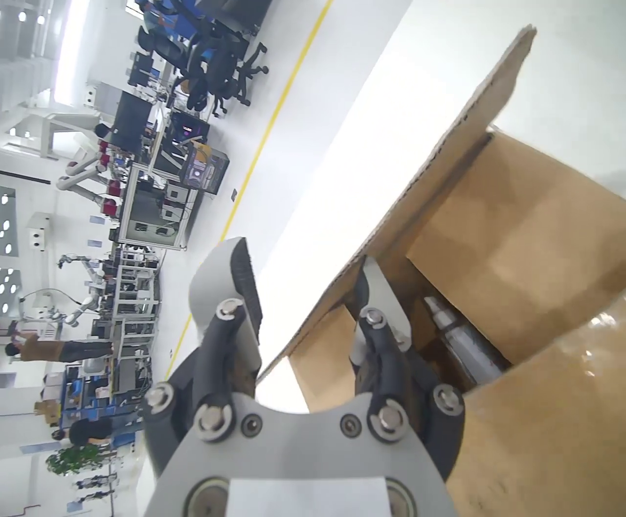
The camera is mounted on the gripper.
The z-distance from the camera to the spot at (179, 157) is 272.3cm.
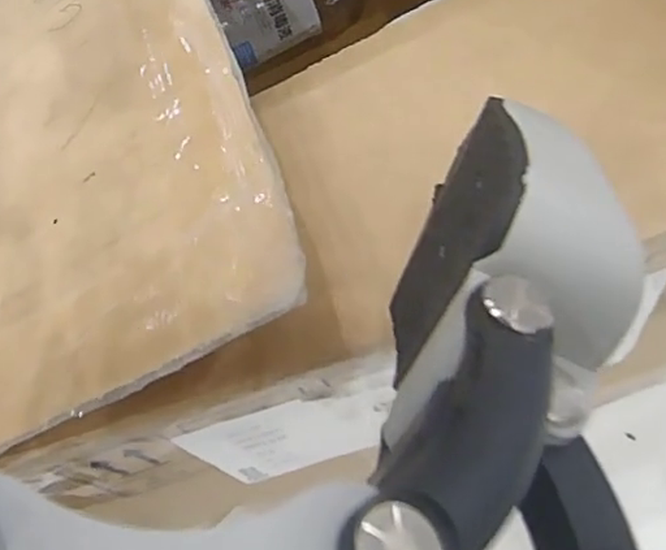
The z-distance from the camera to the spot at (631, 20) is 18.0cm.
